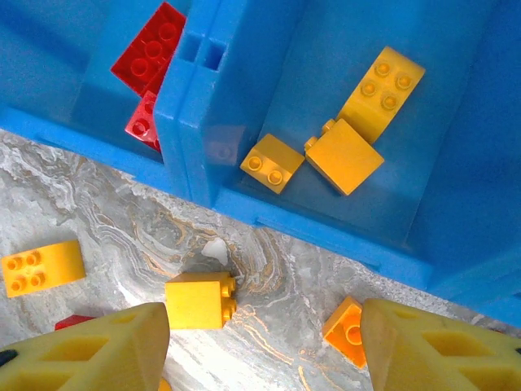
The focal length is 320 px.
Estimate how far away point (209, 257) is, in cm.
24.3
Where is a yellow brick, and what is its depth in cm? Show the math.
Pixel: (393, 75)
Edge pixels: (361, 81), (399, 107)
Size in the image = sqrt((399 - 361)^2 + (107 - 81)^2) = 46 px
Physical size ≈ 3.0 cm
Depth = focal length * physical size / size in the image = 320 * 3.0 / 46 = 20.9 cm
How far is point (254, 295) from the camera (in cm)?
23.8
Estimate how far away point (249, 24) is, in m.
0.142
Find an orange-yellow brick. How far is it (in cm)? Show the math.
Pixel: (50, 266)
Edge pixels: (38, 248), (47, 287)
Size in the image = sqrt((47 - 38)^2 + (287 - 248)^2) = 40 px
Physical size ≈ 3.0 cm
Depth = focal length * physical size / size in the image = 320 * 3.0 / 40 = 24.0 cm
